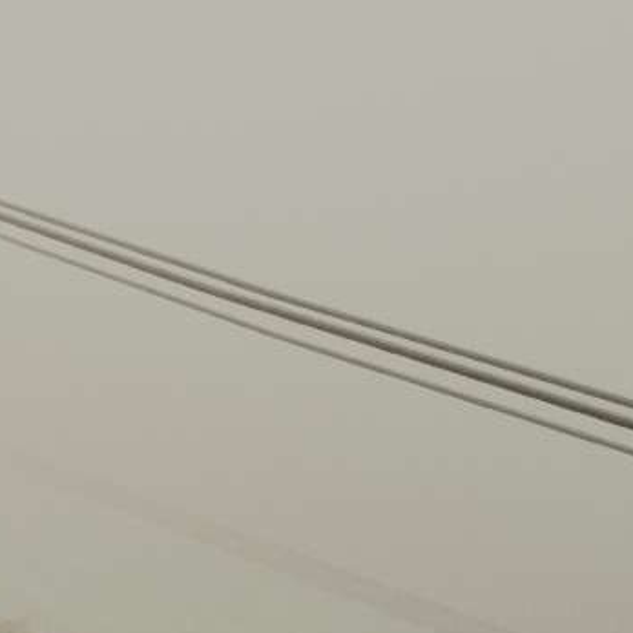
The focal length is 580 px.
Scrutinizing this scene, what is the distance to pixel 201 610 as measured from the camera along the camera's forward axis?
3234 centimetres

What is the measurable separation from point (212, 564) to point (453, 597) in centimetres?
2621

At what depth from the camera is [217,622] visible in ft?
103

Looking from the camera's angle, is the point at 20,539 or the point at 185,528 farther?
the point at 185,528

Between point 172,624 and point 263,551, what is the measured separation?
1848 centimetres

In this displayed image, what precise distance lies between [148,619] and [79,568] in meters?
6.31

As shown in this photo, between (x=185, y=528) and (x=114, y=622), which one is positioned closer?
(x=114, y=622)

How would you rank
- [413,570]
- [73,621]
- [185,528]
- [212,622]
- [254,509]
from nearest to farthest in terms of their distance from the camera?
1. [73,621]
2. [212,622]
3. [185,528]
4. [413,570]
5. [254,509]

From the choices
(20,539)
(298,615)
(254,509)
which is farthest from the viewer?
(254,509)

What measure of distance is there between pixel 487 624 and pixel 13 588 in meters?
34.7

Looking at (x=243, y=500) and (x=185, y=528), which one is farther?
(x=243, y=500)
